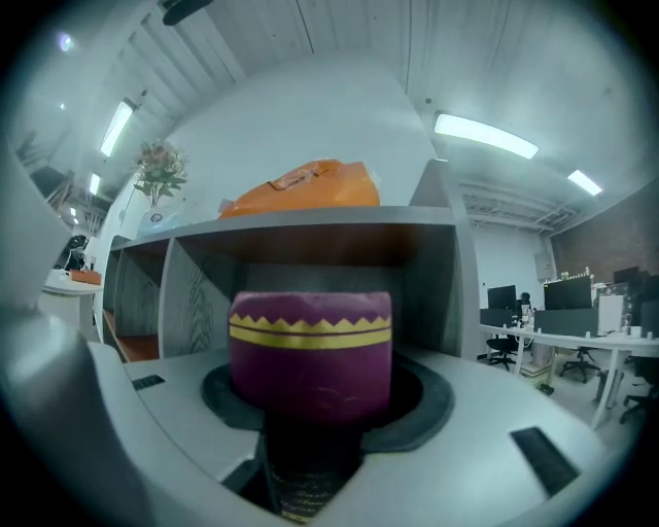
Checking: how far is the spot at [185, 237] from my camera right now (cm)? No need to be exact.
12 cm
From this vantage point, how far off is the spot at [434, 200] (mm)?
97 mm
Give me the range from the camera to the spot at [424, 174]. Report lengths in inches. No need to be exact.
4 in
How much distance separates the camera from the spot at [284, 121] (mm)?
340 mm
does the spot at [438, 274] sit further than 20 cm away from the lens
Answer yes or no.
no
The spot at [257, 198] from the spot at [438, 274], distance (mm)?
166 mm
